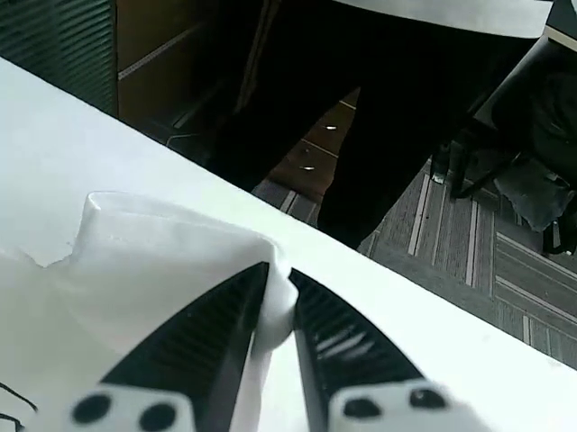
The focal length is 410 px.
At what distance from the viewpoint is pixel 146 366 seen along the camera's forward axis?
0.086m

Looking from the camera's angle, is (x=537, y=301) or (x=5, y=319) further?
(x=537, y=301)

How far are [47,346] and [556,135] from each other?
1728mm

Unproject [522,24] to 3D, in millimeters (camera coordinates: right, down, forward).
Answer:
(275, -235, 499)

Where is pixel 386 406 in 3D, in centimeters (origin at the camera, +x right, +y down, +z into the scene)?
(1.6, 3.5, 7.5)

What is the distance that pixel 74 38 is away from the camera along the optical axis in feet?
3.429

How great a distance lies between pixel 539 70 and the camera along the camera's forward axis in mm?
1608

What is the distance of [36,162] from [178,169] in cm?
12.9

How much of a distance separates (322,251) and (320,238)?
0.056 feet

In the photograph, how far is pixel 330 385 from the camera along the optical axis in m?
0.083

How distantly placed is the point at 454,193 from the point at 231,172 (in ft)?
3.806

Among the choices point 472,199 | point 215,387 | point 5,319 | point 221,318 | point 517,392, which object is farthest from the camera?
point 472,199

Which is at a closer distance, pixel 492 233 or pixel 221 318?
pixel 221 318

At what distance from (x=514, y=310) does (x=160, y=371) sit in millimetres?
1615

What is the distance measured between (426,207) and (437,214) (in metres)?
0.051

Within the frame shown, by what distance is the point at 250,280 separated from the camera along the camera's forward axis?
0.409ft

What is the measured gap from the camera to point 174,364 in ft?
0.288

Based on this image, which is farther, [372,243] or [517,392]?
[372,243]

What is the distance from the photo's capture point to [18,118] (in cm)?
40.6

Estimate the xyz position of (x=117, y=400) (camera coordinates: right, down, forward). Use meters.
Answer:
(-0.033, 0.033, 0.074)

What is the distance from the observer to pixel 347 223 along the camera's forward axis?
3.009 ft

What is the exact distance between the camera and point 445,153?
1905 mm

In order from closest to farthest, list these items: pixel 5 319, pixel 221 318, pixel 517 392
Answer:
pixel 221 318 < pixel 5 319 < pixel 517 392
